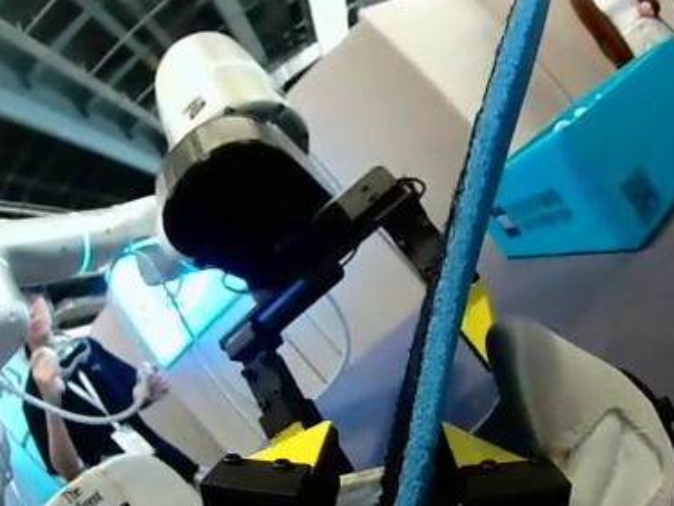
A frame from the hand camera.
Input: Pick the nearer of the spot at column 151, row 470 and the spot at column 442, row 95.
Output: the spot at column 151, row 470
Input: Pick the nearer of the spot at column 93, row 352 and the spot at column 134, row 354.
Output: the spot at column 93, row 352
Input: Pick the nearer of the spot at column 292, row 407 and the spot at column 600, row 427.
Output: the spot at column 600, row 427
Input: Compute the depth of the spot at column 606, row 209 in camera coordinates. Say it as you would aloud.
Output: twelve inches
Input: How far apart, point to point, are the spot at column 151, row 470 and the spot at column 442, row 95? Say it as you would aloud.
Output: sixty-eight inches
